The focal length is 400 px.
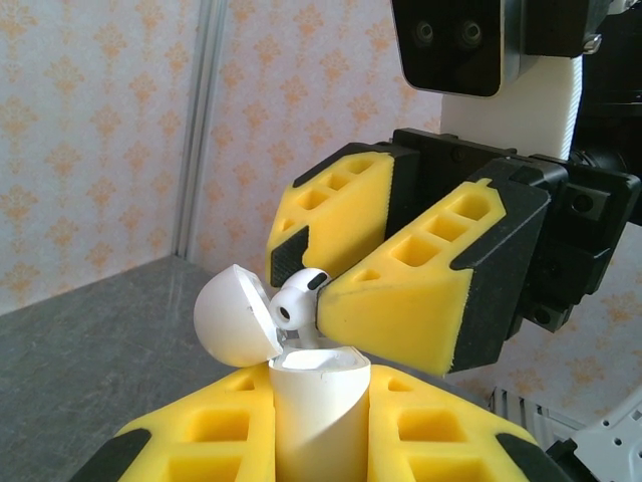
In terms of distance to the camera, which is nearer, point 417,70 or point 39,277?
point 417,70

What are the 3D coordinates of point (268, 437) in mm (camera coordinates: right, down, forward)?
(-7, 31, 61)

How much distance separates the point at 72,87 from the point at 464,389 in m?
0.836

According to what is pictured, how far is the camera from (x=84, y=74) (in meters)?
0.598

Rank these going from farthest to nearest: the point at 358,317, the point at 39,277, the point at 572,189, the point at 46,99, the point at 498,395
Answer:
1. the point at 498,395
2. the point at 39,277
3. the point at 46,99
4. the point at 572,189
5. the point at 358,317

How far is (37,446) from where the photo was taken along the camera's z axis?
1.359 feet

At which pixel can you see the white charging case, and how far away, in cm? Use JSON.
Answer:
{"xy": [316, 402], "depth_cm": 7.2}

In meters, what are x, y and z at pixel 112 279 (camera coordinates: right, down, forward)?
(-0.382, 0.071, 0.737)

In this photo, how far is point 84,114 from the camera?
0.621m

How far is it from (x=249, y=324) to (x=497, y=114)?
0.416 ft

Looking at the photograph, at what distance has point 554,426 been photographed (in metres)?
0.645

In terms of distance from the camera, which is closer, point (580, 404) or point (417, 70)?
point (417, 70)

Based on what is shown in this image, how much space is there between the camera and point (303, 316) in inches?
4.06

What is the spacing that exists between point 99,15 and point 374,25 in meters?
0.431

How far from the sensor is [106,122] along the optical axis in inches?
25.99

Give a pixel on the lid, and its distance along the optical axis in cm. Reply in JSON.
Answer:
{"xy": [233, 319], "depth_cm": 7.4}

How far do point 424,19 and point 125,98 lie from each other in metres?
0.676

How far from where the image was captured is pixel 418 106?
0.664 metres

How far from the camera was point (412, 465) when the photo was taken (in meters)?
0.056
